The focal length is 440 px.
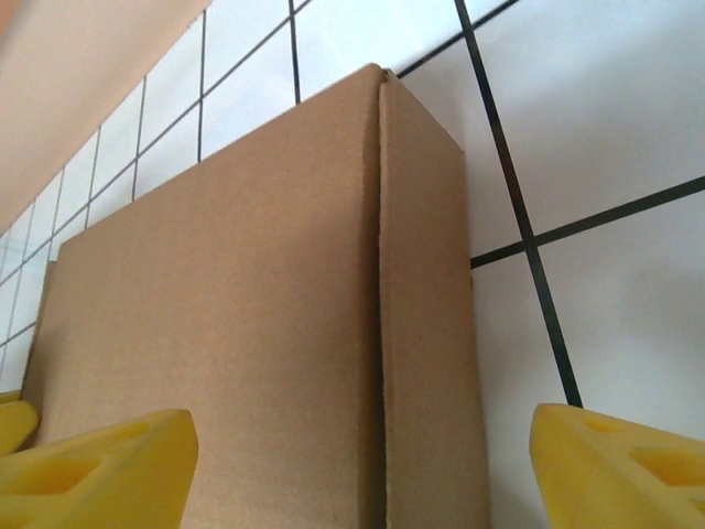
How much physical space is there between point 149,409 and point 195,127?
0.750 ft

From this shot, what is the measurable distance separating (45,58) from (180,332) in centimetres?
43.5

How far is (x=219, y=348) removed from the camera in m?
0.147

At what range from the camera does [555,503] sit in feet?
0.272

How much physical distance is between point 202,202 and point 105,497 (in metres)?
0.132

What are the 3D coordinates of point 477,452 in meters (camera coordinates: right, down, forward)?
(0.039, 0.057, 0.134)

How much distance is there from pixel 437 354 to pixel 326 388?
3.5 cm

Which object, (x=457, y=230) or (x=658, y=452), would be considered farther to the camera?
(x=457, y=230)

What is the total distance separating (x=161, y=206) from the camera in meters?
0.200

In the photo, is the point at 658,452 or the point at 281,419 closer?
the point at 658,452

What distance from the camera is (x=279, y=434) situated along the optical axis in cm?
11.9

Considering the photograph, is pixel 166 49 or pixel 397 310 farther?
pixel 166 49

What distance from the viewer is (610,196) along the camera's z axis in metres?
0.132

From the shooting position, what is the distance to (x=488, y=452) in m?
0.138

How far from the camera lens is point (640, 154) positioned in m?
0.130

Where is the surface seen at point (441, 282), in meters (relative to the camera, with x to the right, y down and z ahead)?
(0.028, 0.004, 0.135)

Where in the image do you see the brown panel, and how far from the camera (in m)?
[243,332], 0.141 m

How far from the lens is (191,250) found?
17.3 centimetres
